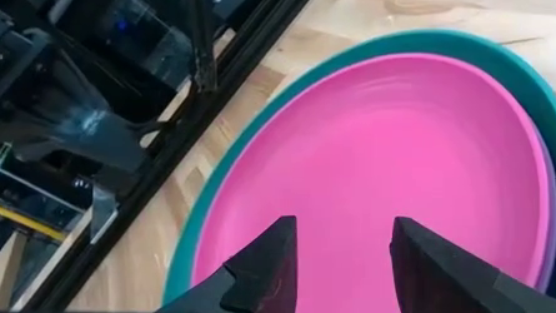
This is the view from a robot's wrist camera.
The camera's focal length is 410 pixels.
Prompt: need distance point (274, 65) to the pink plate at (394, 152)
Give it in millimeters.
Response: About 262 millimeters.

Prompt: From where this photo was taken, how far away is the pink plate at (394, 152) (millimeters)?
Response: About 216 millimeters from the camera.

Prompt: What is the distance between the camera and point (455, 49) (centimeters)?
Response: It's about 20.8 centimeters away.

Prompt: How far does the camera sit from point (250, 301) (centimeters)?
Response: It's roughly 6.3 centimeters from the lens.

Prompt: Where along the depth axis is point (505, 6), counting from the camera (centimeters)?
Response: Depth: 25.2 centimeters.

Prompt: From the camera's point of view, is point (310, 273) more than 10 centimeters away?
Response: yes

